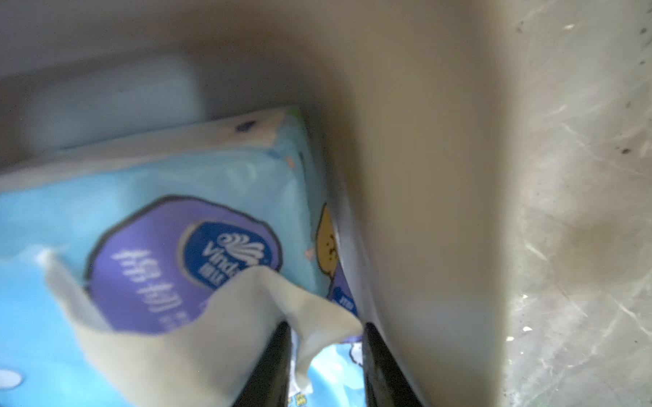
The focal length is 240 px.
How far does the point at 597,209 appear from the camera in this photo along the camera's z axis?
13.2cm

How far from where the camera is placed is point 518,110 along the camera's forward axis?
0.107 meters

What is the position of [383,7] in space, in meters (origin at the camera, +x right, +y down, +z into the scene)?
(0.021, -0.067, 0.087)

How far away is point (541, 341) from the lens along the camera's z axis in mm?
175

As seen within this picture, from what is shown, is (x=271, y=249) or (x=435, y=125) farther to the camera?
(x=435, y=125)

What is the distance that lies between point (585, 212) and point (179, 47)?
20.7 centimetres

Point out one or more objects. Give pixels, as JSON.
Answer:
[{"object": "loose white sheet", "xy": [236, 318]}]

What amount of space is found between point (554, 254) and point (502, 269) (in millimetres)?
30

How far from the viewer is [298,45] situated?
90 millimetres

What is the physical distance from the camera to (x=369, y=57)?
0.094 meters

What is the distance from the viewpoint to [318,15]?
8.6cm

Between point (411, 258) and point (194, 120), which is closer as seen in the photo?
point (194, 120)

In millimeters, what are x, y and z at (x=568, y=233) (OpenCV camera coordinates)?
(134, 15, 137)

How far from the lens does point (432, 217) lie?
12.5 cm

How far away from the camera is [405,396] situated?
0.061 meters

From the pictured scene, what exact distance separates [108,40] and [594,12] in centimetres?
18.2

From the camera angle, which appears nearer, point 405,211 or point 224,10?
point 224,10

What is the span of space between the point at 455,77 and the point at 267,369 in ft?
0.394
